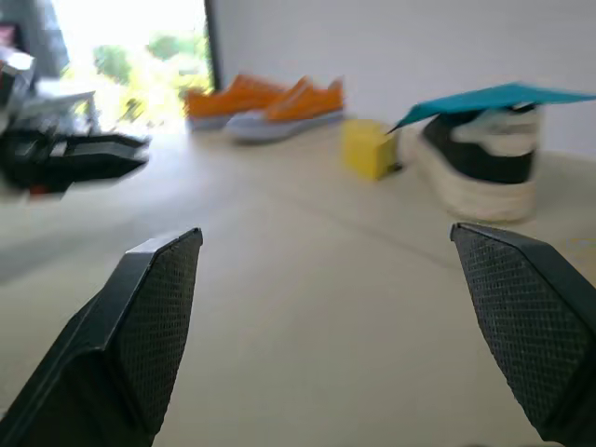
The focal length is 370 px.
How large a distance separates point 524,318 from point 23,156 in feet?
1.125

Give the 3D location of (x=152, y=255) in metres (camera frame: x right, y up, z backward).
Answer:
(-0.028, -0.006, -0.074)

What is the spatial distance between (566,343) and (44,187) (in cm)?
35.9

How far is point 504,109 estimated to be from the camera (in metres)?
0.349

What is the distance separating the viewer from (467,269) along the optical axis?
9.5 cm

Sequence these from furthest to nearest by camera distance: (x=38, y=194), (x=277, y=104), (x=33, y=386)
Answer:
(x=277, y=104)
(x=38, y=194)
(x=33, y=386)

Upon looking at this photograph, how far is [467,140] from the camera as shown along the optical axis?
1.187 feet

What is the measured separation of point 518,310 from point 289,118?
0.656 metres

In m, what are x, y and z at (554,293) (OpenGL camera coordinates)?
(0.046, -0.012, -0.064)

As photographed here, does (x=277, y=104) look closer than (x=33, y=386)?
No

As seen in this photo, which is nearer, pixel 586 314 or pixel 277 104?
pixel 586 314

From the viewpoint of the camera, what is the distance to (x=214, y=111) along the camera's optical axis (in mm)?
718

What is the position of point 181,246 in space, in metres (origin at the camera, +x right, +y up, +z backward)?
(-0.027, -0.005, -0.088)

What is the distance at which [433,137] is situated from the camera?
0.406 m

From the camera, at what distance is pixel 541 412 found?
2.58 inches

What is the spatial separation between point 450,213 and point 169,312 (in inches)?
15.04

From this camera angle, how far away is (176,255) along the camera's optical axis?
0.084m

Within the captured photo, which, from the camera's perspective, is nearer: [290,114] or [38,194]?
[38,194]

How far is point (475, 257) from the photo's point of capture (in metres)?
0.091

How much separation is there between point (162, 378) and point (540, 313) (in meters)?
0.072

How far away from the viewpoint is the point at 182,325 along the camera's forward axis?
0.084 metres

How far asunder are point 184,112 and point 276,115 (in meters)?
0.177

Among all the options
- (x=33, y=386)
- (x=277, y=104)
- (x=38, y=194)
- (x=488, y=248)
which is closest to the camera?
(x=33, y=386)
